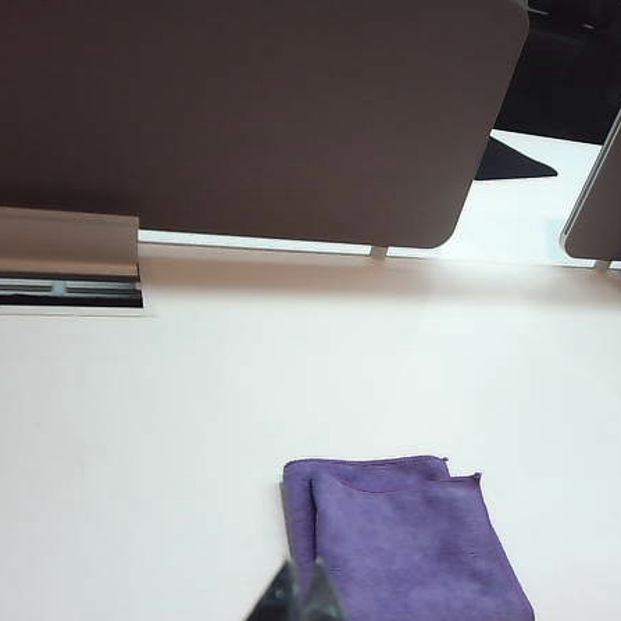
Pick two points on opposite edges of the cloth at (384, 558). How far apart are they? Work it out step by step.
Physical span ≈ 15.5 cm
Edges: (297, 570), (500, 543)
Span in pixels = √((500 - 297)² + (570 - 543)²) = 205 px
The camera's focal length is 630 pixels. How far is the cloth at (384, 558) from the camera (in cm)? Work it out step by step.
Distance = focal length × physical span / span in pixels = 630 × 15.5 / 205 = 47.6 cm
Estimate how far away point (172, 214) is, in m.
0.729
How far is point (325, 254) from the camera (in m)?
0.844
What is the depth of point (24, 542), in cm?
40.8
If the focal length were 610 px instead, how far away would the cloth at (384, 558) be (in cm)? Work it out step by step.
Distance = focal length × physical span / span in pixels = 610 × 15.5 / 205 = 46.1 cm
